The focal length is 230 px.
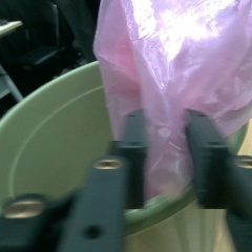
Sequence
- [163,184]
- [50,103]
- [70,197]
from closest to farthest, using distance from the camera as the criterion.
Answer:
[70,197], [163,184], [50,103]

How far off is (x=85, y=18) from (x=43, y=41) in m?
1.024

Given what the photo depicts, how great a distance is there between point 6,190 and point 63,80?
0.135 metres

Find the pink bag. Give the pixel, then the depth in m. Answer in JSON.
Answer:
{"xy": [187, 58], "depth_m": 0.109}

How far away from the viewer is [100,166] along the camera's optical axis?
7.5 centimetres

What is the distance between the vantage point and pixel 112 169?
72 millimetres

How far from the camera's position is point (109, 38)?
0.162 m

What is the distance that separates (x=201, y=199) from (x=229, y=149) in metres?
0.022

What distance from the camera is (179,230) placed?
128mm

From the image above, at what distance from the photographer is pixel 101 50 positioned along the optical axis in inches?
6.58

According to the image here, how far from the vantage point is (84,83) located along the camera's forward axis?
0.282 metres

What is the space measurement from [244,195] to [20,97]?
2229mm

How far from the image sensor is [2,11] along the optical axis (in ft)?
6.521

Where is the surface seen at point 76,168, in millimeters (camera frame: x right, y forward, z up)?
(-60, 286, -52)

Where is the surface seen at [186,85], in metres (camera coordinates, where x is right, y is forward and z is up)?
(0.029, 0.106, 0.019)

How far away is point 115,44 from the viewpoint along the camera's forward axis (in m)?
0.159

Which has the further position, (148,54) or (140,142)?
(148,54)

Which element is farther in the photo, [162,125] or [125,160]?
[162,125]
